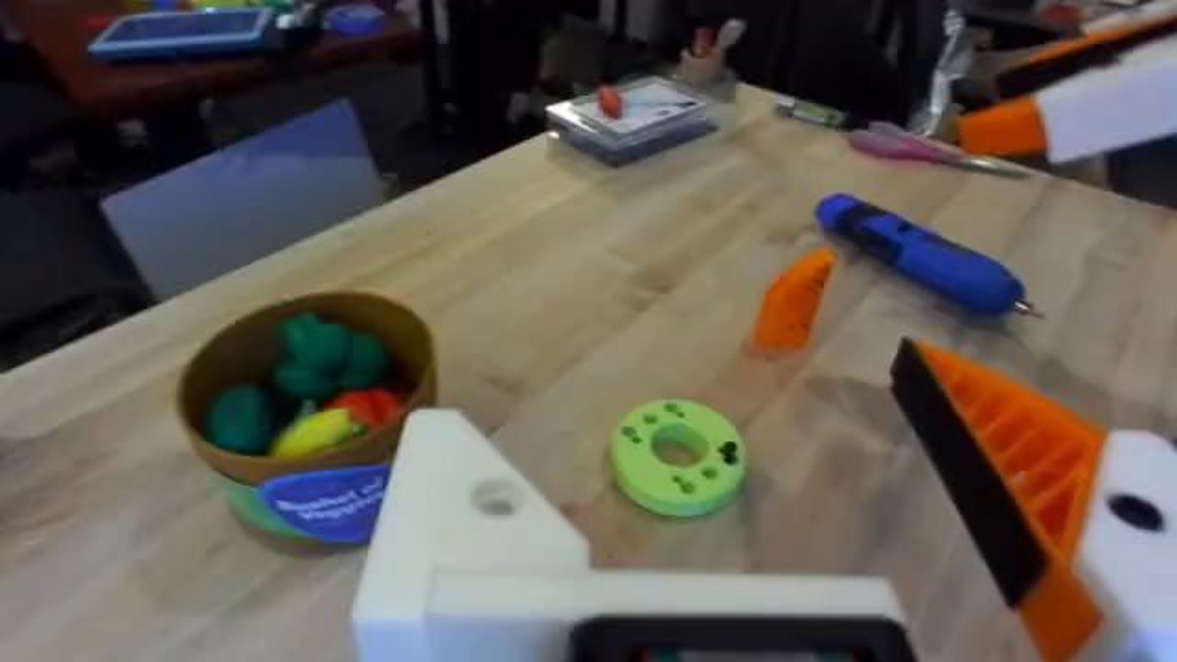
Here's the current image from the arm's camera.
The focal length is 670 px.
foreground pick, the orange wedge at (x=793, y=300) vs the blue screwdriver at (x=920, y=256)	orange wedge
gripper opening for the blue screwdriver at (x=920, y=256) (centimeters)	5
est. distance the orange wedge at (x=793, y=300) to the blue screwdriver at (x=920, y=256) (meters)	0.18
